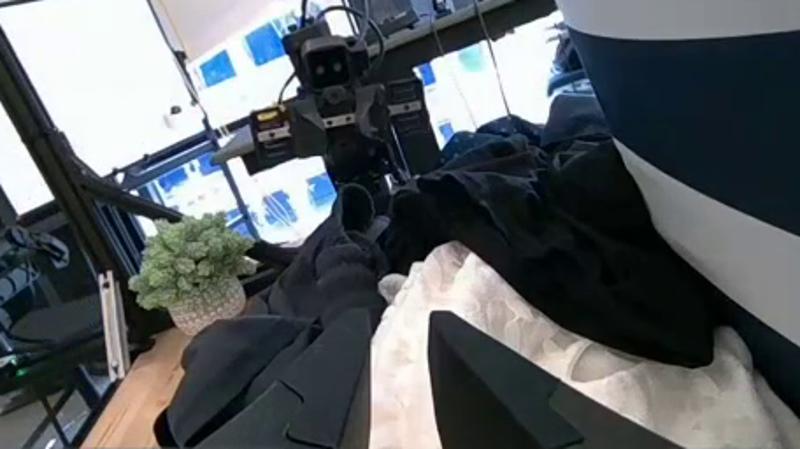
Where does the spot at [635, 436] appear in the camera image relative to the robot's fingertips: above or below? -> below
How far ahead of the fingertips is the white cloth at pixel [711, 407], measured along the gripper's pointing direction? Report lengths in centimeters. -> 10.7
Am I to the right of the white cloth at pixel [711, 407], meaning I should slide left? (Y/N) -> N
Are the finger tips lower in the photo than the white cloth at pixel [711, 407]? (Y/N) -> N
